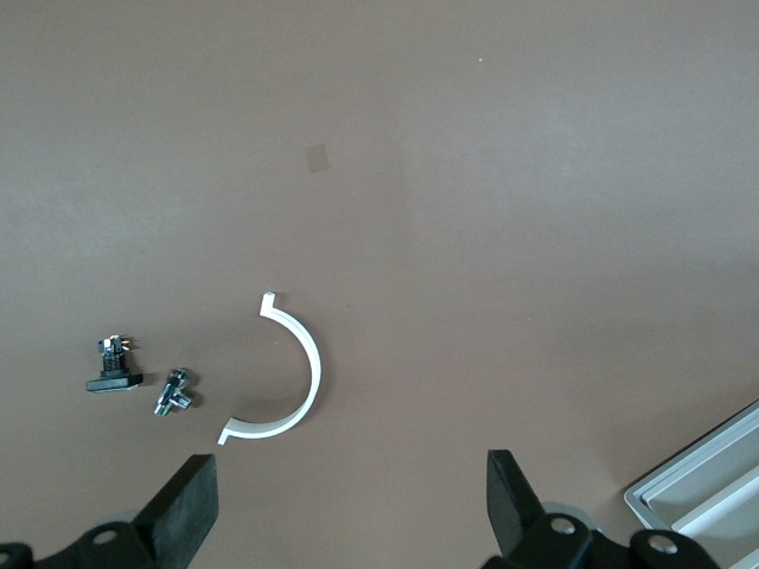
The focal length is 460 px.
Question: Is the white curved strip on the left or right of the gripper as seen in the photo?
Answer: Left.

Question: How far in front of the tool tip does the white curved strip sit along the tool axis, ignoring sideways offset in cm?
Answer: Roughly 38.2 cm.

